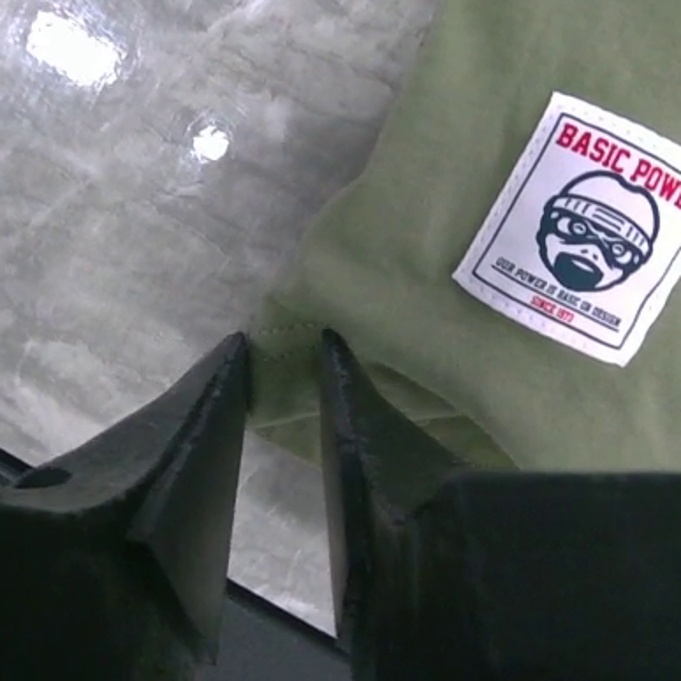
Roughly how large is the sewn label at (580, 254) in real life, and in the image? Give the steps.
Actual size: about 4.2 cm
Edges: (538, 331), (649, 131)
Size in pixels = sqrt((649 - 538)^2 + (331 - 131)^2) = 229 px
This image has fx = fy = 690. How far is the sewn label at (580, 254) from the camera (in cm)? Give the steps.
Distance = focal length * actual size / size in pixels = 690 * 4.2 / 229 = 12.7 cm
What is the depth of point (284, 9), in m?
0.130
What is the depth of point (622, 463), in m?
0.142
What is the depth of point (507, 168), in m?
0.130
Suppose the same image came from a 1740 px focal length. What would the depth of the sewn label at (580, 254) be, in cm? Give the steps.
Distance = focal length * actual size / size in pixels = 1740 * 4.2 / 229 = 31.9 cm
